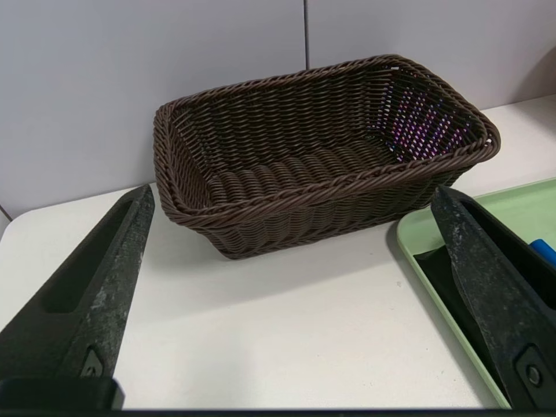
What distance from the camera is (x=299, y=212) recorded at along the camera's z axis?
12.75 inches

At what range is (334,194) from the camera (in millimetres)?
295

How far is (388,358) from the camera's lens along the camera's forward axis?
0.296 metres

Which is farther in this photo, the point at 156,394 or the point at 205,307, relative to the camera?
the point at 205,307

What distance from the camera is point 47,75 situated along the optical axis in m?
0.364

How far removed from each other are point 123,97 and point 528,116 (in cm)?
51.9

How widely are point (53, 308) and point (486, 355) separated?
0.304m

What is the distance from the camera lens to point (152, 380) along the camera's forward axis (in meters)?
0.298

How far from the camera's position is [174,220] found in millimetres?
288

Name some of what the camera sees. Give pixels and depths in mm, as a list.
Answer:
- dark basket [321,150]: 477 mm

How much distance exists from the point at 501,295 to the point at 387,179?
218mm

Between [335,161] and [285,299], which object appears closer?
[285,299]

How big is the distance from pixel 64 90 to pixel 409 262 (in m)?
0.390

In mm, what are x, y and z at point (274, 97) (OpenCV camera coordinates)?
(-4, -127, 429)

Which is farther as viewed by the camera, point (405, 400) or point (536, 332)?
point (405, 400)

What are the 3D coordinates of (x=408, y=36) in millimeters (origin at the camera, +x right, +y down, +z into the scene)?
(149, -198, 434)

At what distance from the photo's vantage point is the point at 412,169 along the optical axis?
0.304 m

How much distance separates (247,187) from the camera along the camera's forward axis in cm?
44.1
